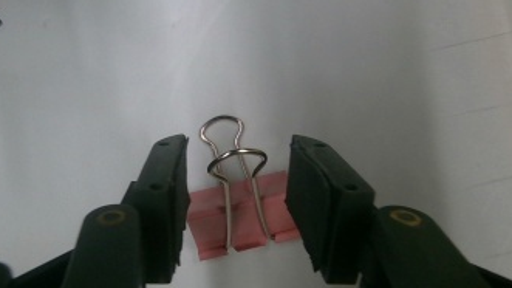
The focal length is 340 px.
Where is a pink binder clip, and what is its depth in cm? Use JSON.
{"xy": [229, 220], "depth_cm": 13.5}
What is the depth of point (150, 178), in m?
0.082
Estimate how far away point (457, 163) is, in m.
0.143
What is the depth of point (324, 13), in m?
0.144
